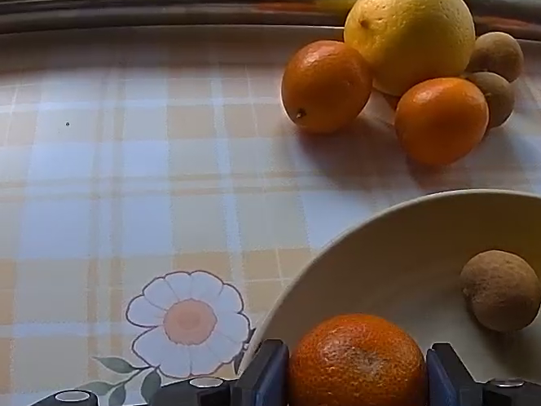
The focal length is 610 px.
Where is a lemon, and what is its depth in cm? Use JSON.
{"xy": [412, 29], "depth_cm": 24.2}
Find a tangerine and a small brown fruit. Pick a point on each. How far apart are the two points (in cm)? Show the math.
Tangerine: pixel (358, 382), depth ≈ 13.4 cm
Small brown fruit: pixel (498, 284), depth ≈ 19.8 cm
Difference in the image plane ≈ 4.9 cm
Depth difference = 19.8 − 13.4 = 6.4 cm
Straight-line distance = √(difference in the image plane² + depth difference²) = √(4.9² + 6.4²) = 8.1 cm
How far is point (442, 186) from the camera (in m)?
0.255
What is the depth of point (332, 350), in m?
0.139
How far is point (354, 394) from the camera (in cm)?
13.3
